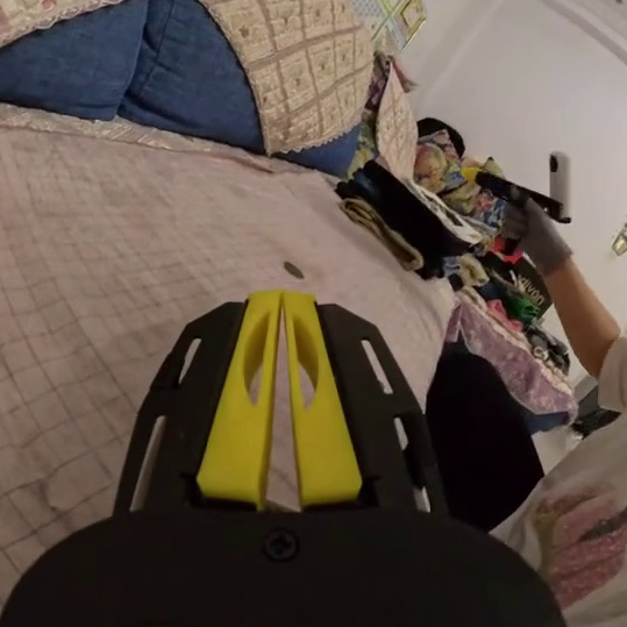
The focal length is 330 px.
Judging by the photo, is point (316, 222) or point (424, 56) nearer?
point (316, 222)

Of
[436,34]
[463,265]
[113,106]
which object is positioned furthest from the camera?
[436,34]

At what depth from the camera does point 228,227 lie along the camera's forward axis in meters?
0.42

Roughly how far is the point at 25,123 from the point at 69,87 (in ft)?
0.34

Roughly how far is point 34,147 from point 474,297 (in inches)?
62.22

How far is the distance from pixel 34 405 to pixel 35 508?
5.7 cm

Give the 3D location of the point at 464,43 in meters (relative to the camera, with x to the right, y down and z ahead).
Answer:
(1.413, -2.342, 2.132)

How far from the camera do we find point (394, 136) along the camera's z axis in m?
1.61

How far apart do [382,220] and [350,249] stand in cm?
32.7

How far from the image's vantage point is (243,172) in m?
0.63

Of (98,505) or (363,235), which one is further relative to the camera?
(363,235)

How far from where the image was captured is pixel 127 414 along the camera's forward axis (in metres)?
0.17

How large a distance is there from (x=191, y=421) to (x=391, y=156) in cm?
182.6

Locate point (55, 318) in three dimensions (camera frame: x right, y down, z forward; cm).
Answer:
(-16.9, 0.6, 17.4)

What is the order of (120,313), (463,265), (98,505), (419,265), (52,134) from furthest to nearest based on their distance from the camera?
(463,265), (419,265), (52,134), (120,313), (98,505)

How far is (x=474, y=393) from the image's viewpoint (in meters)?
0.53

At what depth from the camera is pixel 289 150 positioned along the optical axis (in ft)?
2.92

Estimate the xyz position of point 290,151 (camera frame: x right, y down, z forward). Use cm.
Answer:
(-6.3, -48.0, 90.1)

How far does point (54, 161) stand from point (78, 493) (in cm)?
34.9

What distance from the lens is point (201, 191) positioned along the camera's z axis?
44.9cm

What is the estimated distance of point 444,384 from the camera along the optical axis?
0.56 metres

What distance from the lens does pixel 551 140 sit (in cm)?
213.0

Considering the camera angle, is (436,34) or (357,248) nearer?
(357,248)
